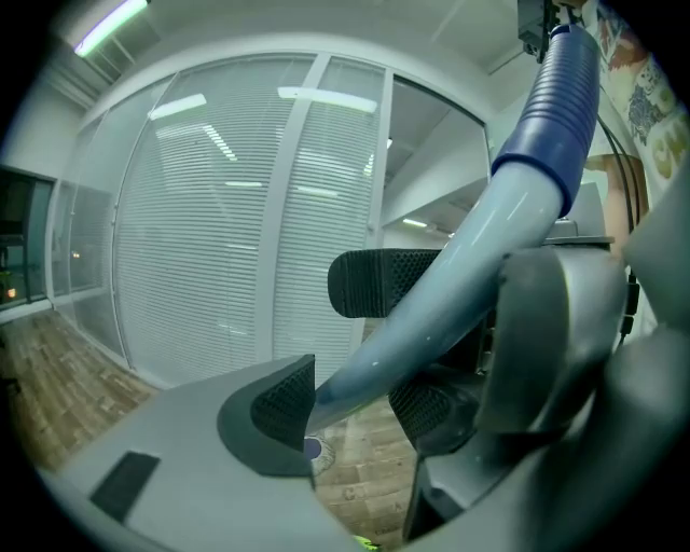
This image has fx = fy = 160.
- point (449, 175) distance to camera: 199.1 centimeters
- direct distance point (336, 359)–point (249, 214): 85.0 centimeters
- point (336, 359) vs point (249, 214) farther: point (336, 359)
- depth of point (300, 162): 67.1 centimeters
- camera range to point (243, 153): 60.9 centimeters
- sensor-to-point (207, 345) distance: 67.7 centimeters
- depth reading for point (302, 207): 70.3 centimeters
